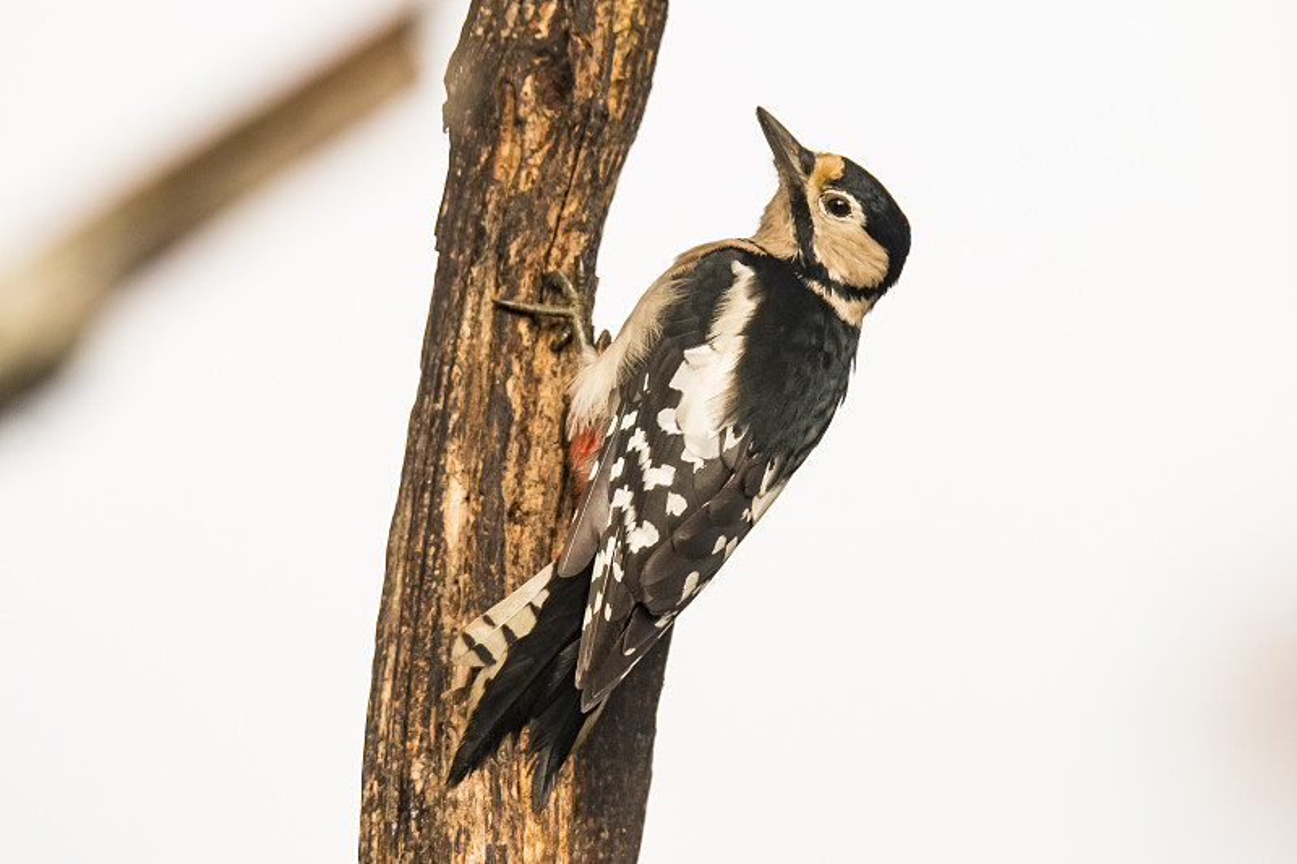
Report the depth value at the woodpecker at (681, 444). Tell me briefly. From the viewpoint of this photo, the woodpecker at (681, 444) is 518 mm away.
